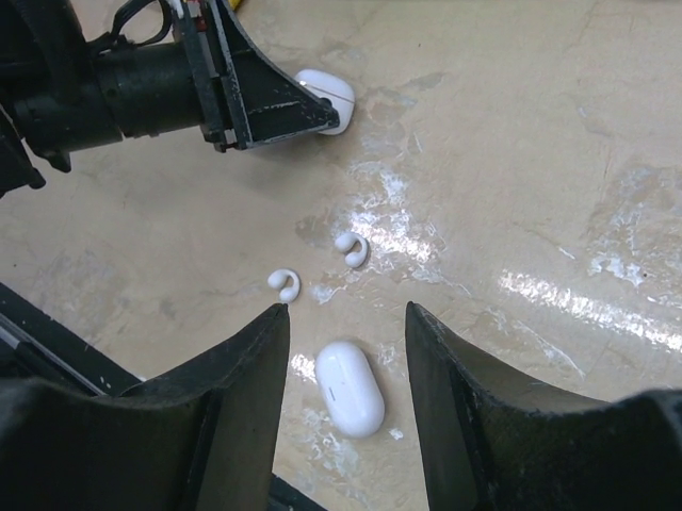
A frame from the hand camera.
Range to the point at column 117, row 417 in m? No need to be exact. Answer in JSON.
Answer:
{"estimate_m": 0.04}
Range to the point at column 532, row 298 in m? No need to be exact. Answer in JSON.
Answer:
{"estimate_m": 0.27}
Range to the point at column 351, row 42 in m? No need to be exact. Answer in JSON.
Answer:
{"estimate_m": 0.37}
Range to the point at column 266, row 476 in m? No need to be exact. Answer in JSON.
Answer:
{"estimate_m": 0.11}
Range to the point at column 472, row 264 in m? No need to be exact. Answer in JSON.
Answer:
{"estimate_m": 0.29}
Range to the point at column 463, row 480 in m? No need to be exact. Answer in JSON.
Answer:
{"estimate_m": 0.08}
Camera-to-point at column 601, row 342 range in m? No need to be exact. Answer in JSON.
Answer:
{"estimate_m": 0.25}
